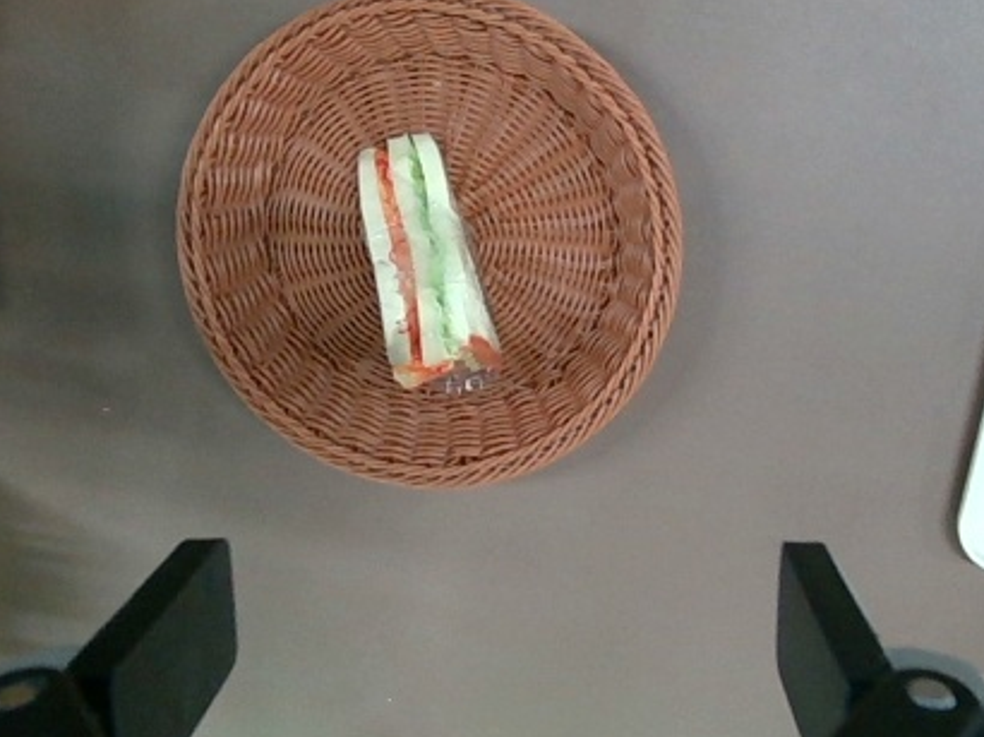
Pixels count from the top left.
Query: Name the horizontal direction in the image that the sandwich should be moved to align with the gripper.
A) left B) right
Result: B)
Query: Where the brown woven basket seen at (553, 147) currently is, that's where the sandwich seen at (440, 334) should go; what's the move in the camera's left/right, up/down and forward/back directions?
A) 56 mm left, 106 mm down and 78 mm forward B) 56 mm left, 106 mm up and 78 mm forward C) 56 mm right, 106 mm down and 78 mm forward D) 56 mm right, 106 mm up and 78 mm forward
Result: D)
